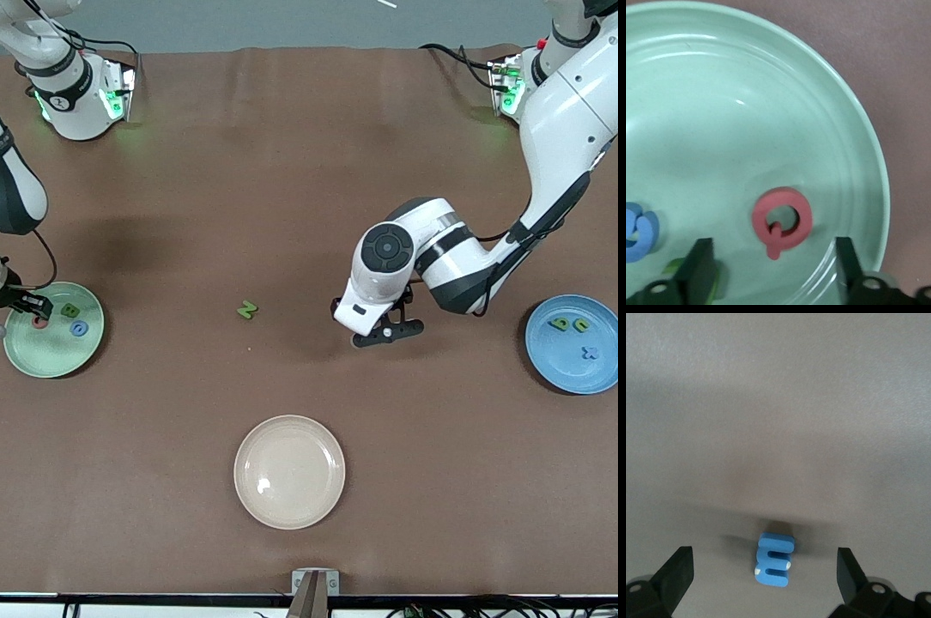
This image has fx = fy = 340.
Operator: Would a 0.9 cm advance of the TCP along its approach vector fall short of the plate located at (x=708, y=95)? Write 1 for yes and 0 for no.
Robot: 1
Operator: How far above or below the gripper's pointing line is the plate located at (x=708, y=95) in the wrist camera image? Answer in centimeters.
Robot: Viewed through the wrist-mounted camera, the plate located at (x=708, y=95) is displaced vertically from the gripper's boresight by 7.7 cm up.
Operator: do i go right to grab the plate located at (x=708, y=95)? Write 1 for yes and 0 for no.
Robot: 0
